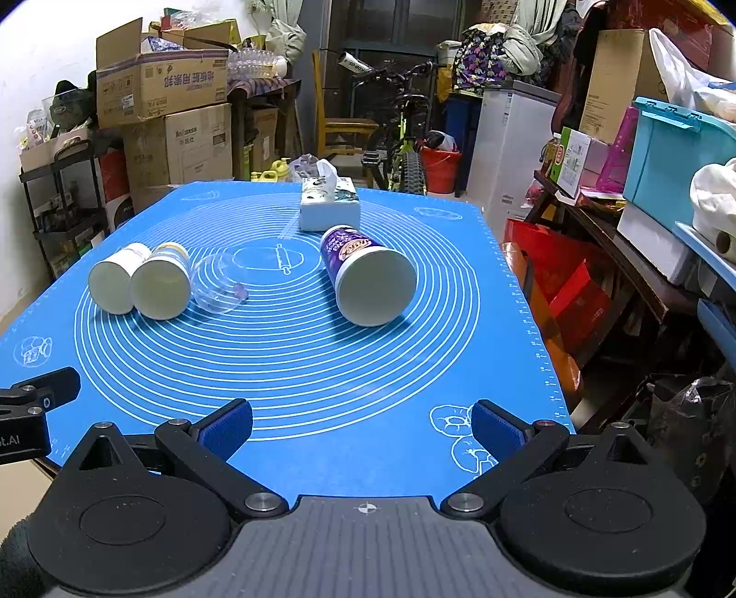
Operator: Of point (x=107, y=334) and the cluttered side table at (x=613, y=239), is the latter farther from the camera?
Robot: Yes.
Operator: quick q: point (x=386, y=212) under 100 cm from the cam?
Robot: Yes.
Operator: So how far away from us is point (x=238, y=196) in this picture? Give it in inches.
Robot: I'd estimate 24.5 in.
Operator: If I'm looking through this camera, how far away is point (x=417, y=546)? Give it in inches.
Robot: Around 1.8 in.
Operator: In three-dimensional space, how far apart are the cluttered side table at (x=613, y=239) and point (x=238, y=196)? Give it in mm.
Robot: Estimated: 834 mm.
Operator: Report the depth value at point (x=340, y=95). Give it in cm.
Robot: Close to 260.1 cm.
